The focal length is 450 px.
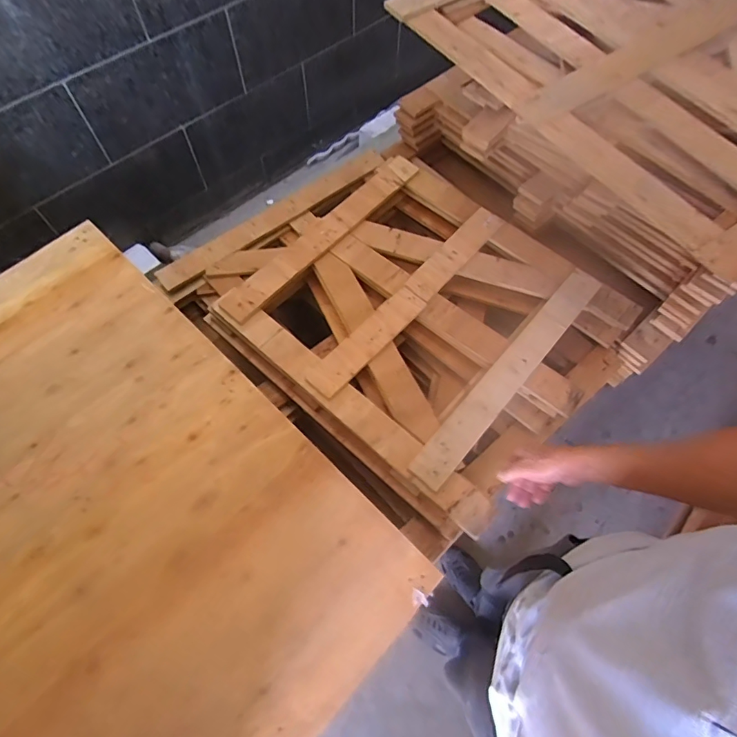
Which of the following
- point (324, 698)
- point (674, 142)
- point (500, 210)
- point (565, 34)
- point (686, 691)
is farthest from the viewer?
point (500, 210)

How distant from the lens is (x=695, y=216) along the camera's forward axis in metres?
0.885

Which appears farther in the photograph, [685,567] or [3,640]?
[3,640]

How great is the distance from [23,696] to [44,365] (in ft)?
1.819

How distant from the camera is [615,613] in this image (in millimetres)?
321

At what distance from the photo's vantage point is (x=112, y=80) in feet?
5.082

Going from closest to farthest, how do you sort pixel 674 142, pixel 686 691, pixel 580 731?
pixel 686 691, pixel 580 731, pixel 674 142

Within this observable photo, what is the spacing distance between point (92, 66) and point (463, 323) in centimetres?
147.2

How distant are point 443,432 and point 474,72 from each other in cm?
87.1

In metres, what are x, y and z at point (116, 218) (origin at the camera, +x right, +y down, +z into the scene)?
(-1.065, -0.636, 1.918)

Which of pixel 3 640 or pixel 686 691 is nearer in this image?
pixel 686 691

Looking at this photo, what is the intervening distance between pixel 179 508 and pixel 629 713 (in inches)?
27.94

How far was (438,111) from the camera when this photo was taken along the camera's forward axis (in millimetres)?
1469

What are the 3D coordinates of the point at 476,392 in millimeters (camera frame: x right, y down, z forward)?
(246, 56, 1030)

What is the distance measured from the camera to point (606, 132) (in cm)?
109.3

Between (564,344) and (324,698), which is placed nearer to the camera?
(324,698)

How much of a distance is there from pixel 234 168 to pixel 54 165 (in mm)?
766

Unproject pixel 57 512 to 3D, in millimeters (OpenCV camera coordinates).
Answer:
(-533, 247, 776)

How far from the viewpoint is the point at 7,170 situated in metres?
1.502

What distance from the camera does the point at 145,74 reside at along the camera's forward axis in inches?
64.22

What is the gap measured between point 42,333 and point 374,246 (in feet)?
2.603

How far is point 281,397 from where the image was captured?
3.738 ft

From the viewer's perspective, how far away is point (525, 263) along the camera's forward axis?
49.40 inches
